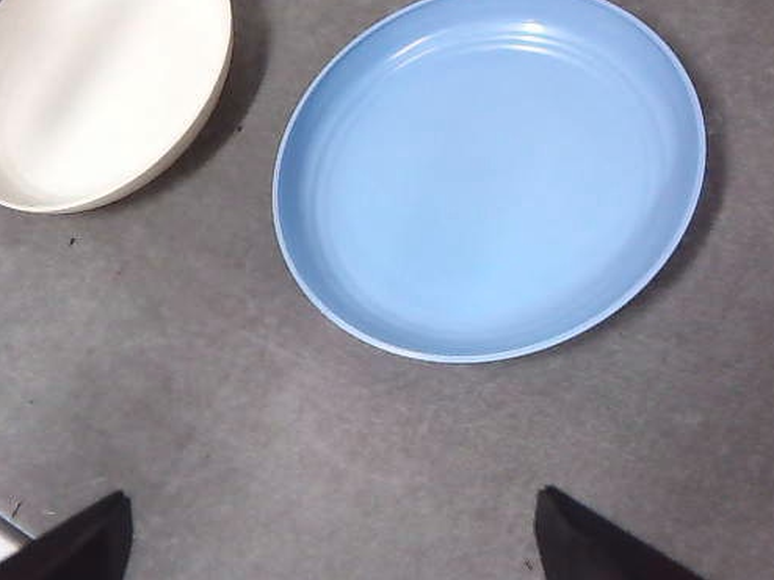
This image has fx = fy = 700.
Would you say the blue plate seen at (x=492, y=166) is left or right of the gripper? Right.
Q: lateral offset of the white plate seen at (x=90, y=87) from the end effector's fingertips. Left 157 millimeters.
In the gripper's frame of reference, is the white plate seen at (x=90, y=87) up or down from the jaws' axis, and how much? Up 60 millimeters.
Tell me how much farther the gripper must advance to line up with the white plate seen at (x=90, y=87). Roughly 382 millimeters.
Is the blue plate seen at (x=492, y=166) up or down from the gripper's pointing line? Up.
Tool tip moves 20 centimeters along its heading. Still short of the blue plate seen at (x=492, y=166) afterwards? Yep.
